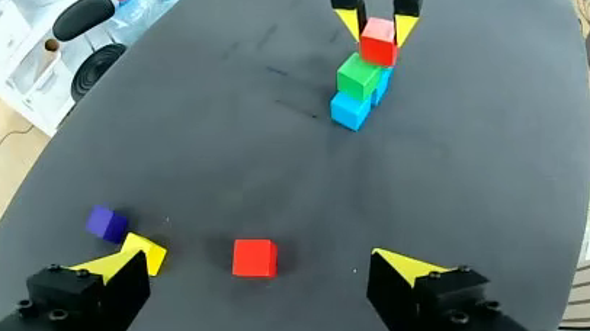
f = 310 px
If the red cube located at (253, 254) were shoved straight away from the blue cube located at (350, 112), which way would it slide in the camera's view, right or left?
left
If the arm is centered on the purple cube located at (105, 222) and needs to be centered on the blue cube located at (350, 112), does it move left or right in the camera view?
right
If a hand at the photo's centre reaches for the purple cube located at (105, 222), does it go left or right?
left
Slicing the image top to bottom at a point between the red cube located at (253, 254) and the green cube located at (356, 76), would the red cube located at (253, 254) be in the left or right half?
left
